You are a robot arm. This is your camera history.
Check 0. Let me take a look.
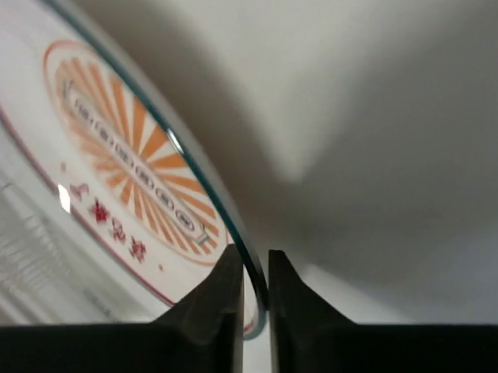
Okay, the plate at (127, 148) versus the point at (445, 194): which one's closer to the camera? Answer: point at (445, 194)
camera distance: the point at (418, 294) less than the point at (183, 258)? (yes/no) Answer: yes
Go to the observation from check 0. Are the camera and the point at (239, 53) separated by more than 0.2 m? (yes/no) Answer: no
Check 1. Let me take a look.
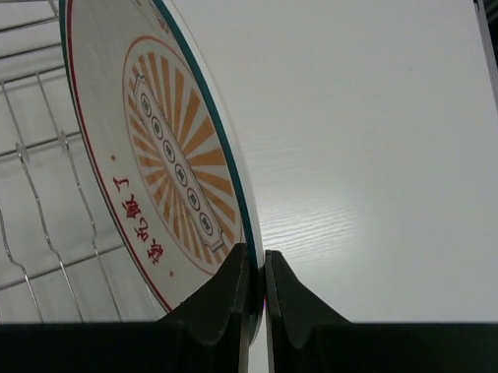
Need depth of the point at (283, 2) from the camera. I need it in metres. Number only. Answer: 0.426
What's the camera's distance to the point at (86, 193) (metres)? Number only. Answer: 0.366
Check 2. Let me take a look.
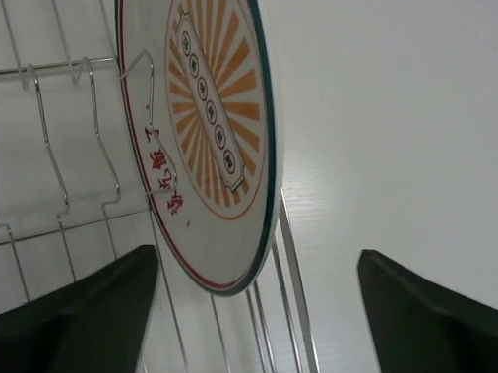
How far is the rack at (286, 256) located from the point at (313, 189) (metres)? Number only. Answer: 0.064
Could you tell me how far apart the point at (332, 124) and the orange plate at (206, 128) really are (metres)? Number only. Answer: 0.208
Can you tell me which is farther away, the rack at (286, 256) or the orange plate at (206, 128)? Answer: rack
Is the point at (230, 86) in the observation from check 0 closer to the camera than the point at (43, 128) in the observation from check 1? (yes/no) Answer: yes
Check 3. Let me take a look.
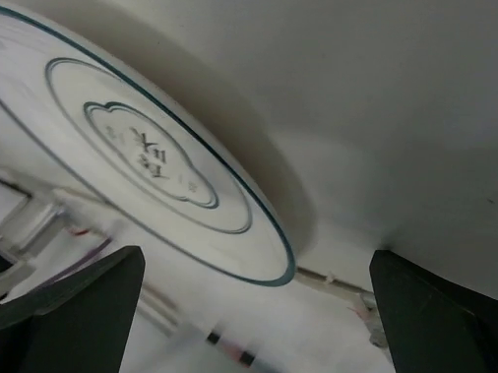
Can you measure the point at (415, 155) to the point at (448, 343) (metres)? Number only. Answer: 0.046
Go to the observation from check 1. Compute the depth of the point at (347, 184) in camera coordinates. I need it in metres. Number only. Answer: 0.406
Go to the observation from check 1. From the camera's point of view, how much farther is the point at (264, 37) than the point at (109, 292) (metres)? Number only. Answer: 0.062
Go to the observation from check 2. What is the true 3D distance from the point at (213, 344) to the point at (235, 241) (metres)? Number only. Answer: 0.189
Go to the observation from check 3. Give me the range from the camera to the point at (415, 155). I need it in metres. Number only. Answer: 0.097
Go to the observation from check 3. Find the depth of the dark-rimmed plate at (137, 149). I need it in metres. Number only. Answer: 0.190
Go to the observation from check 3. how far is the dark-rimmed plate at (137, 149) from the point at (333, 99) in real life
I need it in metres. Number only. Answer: 0.118
